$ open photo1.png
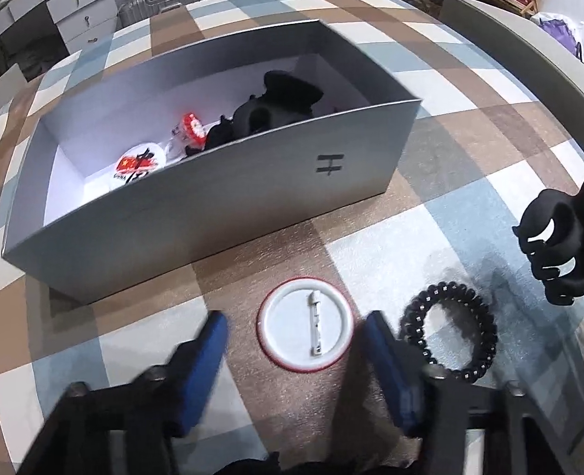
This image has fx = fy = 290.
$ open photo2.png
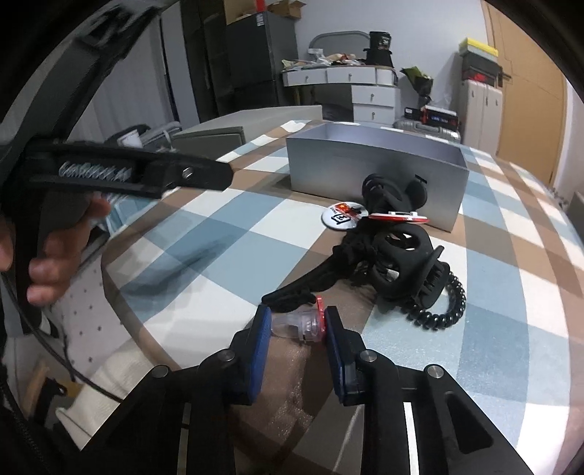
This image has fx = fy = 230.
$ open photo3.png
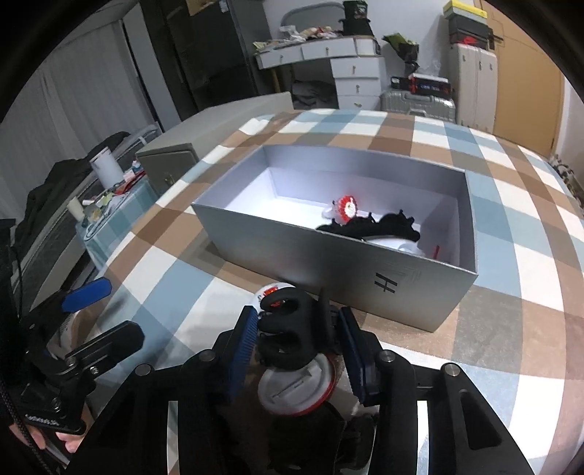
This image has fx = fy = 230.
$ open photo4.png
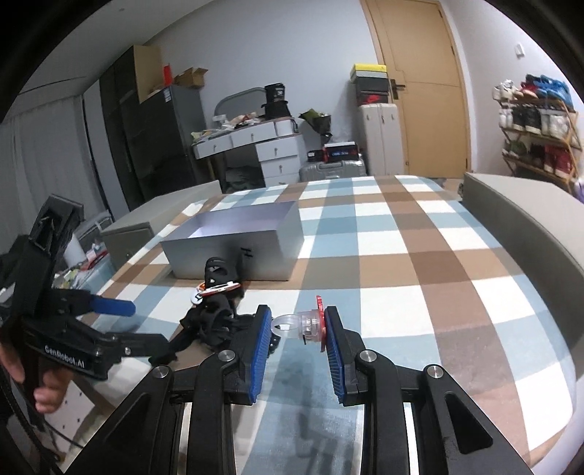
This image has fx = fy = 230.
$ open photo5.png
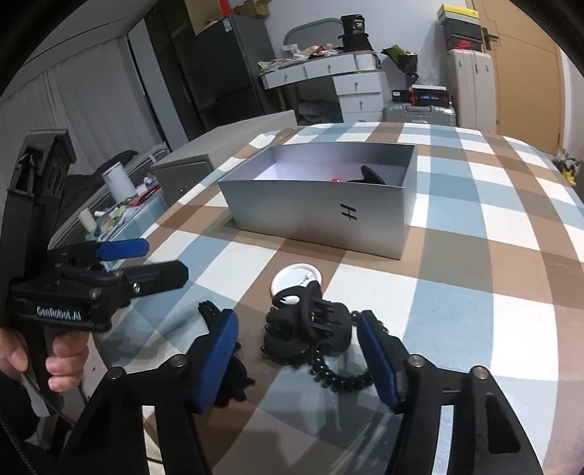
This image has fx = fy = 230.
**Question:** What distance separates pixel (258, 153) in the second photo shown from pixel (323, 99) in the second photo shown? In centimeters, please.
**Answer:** 201.3 cm.

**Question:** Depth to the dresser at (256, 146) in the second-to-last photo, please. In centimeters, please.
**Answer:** 166.6 cm.

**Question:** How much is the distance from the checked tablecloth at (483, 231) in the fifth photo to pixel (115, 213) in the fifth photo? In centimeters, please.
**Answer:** 117.3 cm.

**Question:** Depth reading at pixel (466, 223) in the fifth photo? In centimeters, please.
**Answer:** 17.9 cm.

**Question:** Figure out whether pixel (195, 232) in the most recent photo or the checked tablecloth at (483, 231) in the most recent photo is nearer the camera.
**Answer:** The checked tablecloth at (483, 231) in the most recent photo.

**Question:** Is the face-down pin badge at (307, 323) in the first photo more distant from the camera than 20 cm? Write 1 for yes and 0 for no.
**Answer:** 0

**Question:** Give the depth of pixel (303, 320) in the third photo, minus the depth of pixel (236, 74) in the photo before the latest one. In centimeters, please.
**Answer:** -157.3 cm.

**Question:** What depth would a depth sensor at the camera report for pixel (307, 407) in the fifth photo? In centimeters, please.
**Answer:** 10.6 cm.

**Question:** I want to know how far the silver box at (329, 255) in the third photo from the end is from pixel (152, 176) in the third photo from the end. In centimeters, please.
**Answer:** 72.5 cm.

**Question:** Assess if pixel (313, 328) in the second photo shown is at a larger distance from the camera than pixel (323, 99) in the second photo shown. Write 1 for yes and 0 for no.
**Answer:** 0

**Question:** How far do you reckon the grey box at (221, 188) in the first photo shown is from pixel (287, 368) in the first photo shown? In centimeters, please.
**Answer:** 7.6 cm.

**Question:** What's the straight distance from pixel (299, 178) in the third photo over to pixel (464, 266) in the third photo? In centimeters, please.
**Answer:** 16.4 cm.

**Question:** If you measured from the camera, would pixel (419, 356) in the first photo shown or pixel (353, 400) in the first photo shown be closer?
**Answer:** Pixel (419, 356) in the first photo shown.

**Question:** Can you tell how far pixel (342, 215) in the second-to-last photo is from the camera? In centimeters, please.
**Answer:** 38.6 cm.

